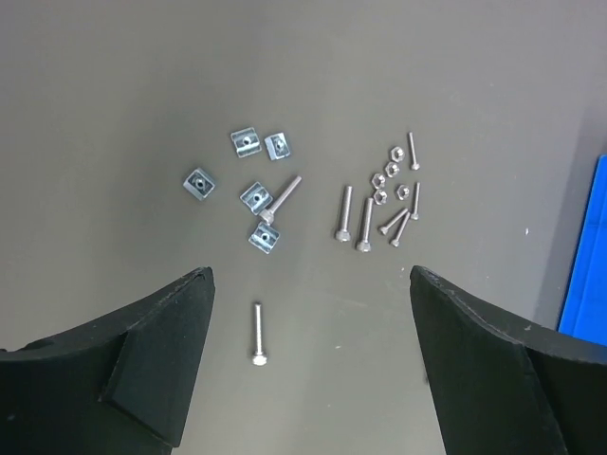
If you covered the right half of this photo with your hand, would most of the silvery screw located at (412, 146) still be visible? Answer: No.
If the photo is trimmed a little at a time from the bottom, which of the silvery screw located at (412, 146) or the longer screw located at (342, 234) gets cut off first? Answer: The longer screw.
